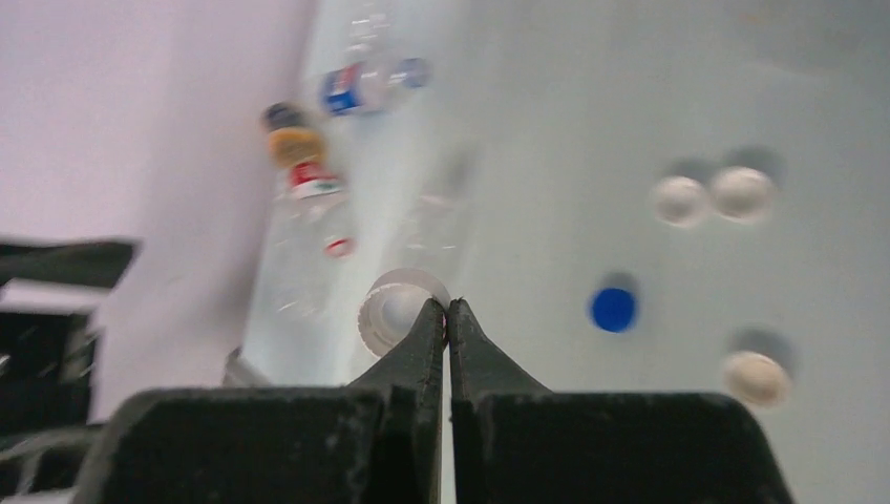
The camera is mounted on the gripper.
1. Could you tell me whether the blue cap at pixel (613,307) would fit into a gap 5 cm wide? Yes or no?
Yes
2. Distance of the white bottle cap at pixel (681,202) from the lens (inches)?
Approximately 11.3 in
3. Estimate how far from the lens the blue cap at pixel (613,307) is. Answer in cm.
Approximately 30.7 cm
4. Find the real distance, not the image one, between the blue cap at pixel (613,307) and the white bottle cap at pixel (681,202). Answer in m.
Approximately 0.081 m
